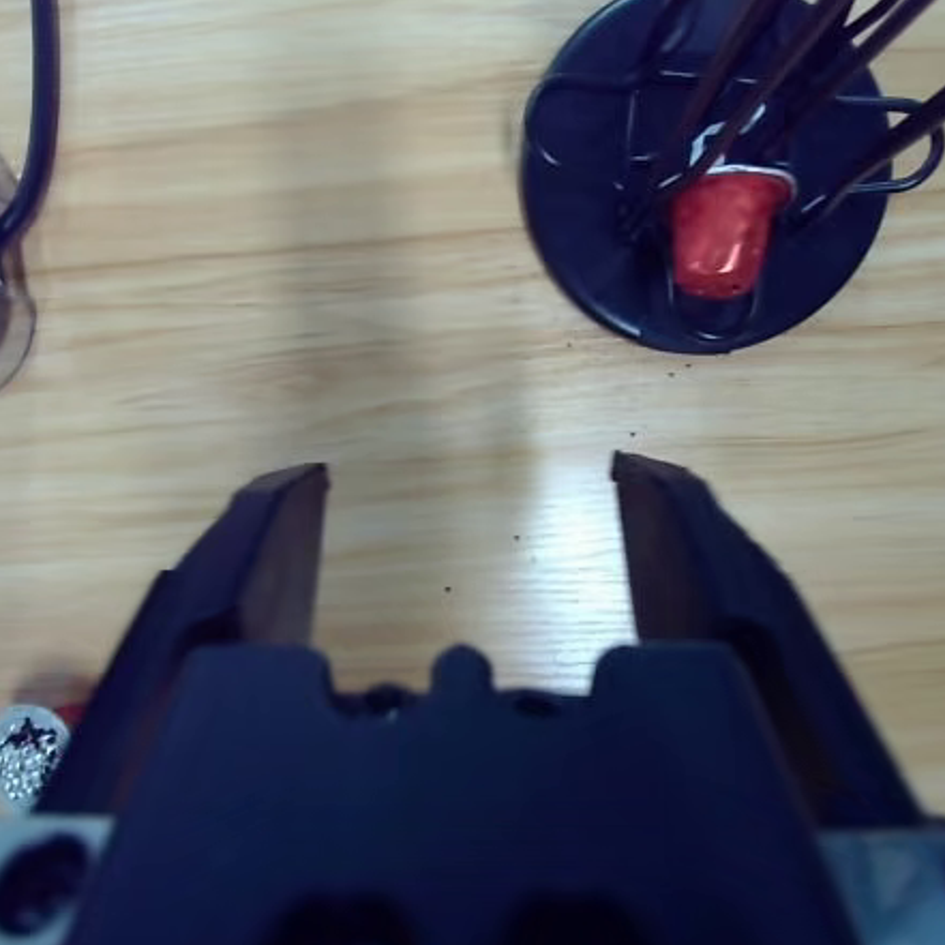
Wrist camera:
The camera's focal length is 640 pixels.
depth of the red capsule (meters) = 0.16
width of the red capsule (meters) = 0.03
